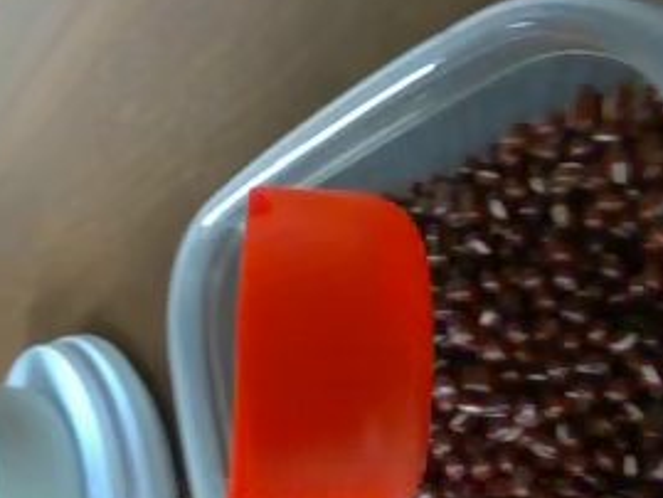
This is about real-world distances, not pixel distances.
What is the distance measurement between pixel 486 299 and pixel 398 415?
92mm

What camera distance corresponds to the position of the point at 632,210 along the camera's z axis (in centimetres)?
16.2

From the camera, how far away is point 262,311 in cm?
9.5

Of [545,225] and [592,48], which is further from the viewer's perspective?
[545,225]

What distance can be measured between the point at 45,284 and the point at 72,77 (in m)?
0.13

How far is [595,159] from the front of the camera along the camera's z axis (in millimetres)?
167

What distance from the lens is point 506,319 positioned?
181 millimetres

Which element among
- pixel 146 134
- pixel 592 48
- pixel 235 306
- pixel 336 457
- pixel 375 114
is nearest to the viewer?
pixel 336 457

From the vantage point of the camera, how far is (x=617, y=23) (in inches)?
5.26

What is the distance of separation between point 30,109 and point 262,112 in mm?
251

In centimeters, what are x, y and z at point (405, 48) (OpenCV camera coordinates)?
(2.3, -6.5, 26.7)

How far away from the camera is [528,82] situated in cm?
16.3

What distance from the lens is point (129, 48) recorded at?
0.41 meters

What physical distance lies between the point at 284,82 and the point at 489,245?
0.15 m

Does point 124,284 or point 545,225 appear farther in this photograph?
point 124,284

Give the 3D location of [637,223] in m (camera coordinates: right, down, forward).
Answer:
(0.058, -0.005, 0.161)

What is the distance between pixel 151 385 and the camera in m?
0.39

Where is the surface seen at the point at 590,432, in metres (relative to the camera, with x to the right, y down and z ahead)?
(0.052, 0.037, 0.167)

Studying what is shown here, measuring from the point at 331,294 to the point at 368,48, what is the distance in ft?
0.65

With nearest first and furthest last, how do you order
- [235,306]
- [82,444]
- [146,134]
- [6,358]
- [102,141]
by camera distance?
[235,306]
[82,444]
[146,134]
[102,141]
[6,358]

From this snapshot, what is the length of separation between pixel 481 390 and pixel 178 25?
0.840 ft

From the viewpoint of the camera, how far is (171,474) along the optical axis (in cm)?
35.7

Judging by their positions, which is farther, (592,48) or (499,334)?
(499,334)
